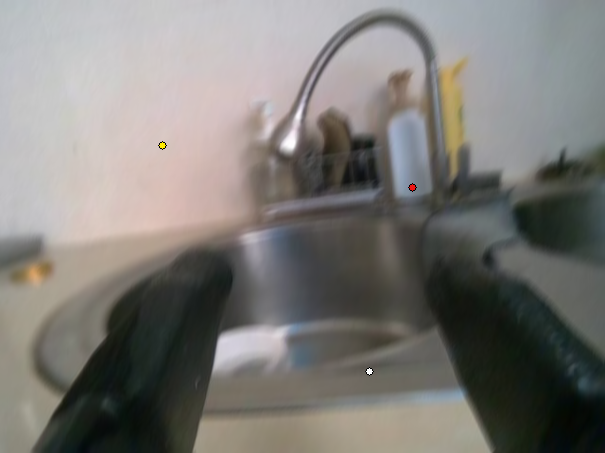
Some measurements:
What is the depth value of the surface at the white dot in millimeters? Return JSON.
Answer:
{"answer_mm": 185}
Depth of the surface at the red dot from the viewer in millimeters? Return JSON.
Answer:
{"answer_mm": 588}
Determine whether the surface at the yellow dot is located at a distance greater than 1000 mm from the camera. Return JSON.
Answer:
{"answer": false}
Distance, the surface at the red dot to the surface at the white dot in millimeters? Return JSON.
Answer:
{"answer_mm": 444}
